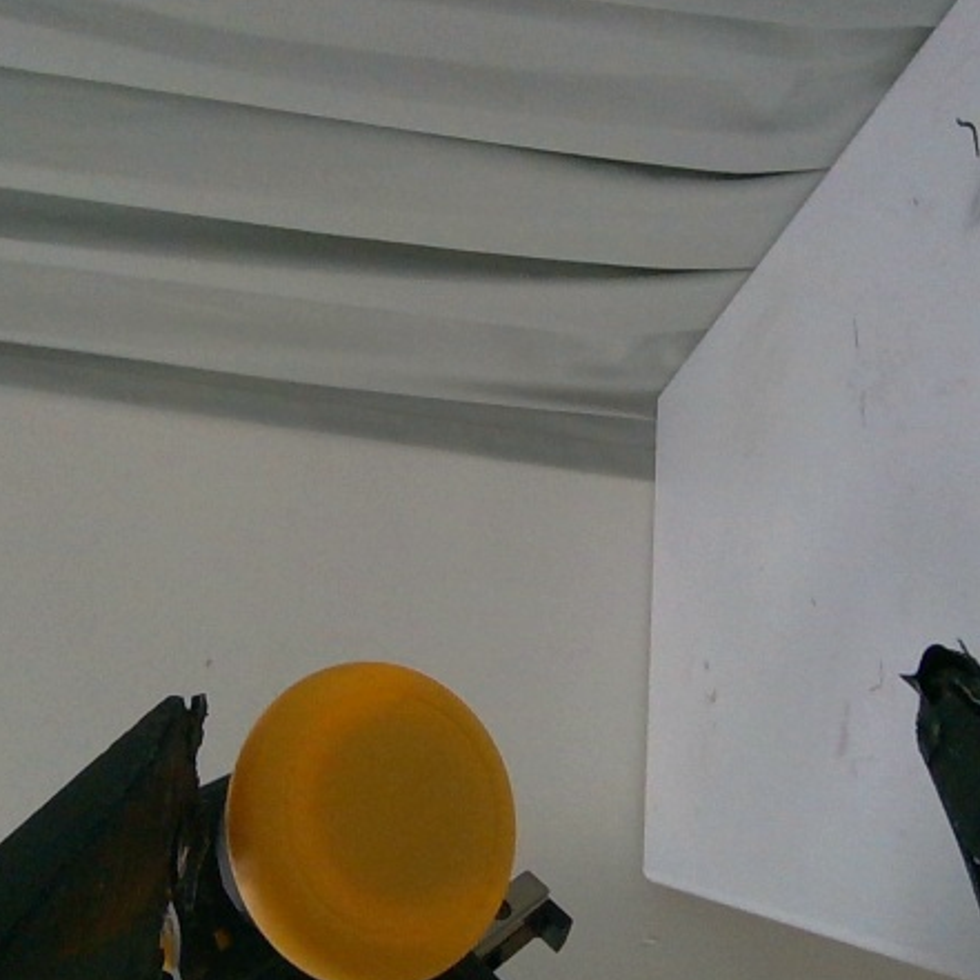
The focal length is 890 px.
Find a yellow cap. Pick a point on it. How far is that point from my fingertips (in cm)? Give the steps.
Where the fingertips would meet: pixel (520, 700), depth: about 10.0 cm
Yellow cap: pixel (372, 796), depth: about 9.8 cm
Forward = object depth - fingertip depth = 9.8 - 10.0 = -0.2 cm
Right of the fingertips: about -1.7 cm
Down from the fingertips: about 1.0 cm
Total distance = sqrt(forward^2 + right^2 + down^2) = sqrt((-0.2)^2 + (-1.7)^2 + 1.0^2) = 2.0 cm
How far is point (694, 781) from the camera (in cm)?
71.4
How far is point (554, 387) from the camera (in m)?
0.906
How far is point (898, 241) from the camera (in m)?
0.504
